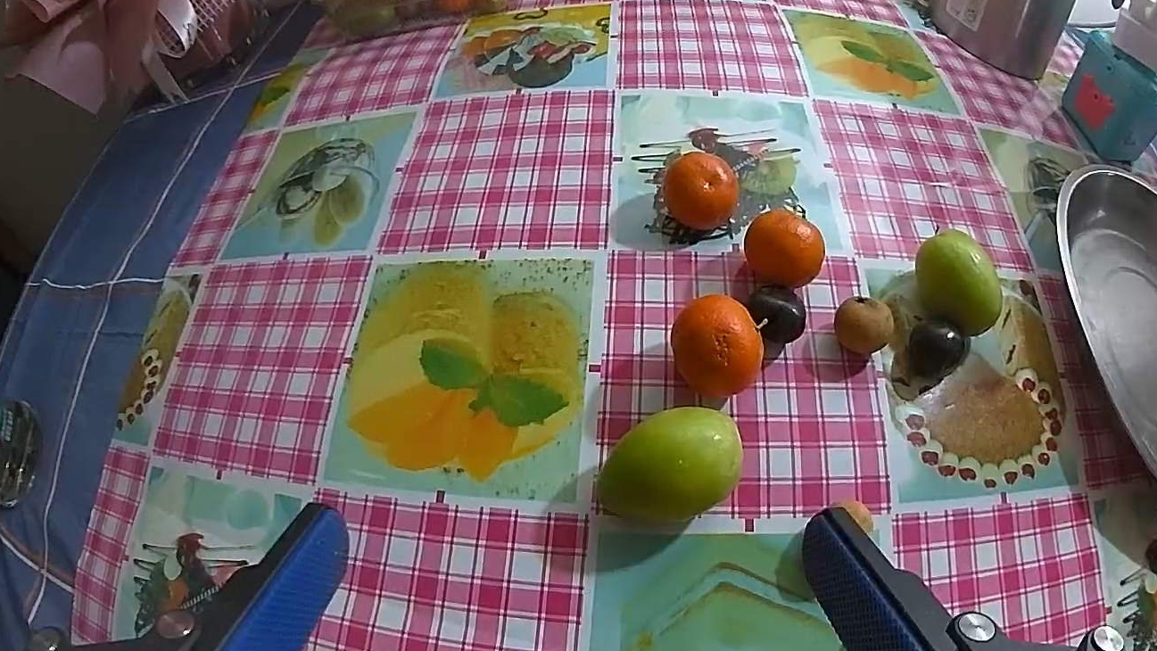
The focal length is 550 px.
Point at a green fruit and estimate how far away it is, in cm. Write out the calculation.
Location: (677, 461)
Edge pixels: (605, 463), (740, 463)
Size in pixels = 740 - 605 = 135 px
Real size ≈ 4.7 cm
Depth = focal length · real size / size in pixels = 550 · 4.7 / 135 = 19.1 cm
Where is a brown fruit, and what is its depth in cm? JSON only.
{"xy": [861, 320], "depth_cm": 20.2}
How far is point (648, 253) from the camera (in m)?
0.253
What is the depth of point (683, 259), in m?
0.249
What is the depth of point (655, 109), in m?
0.298
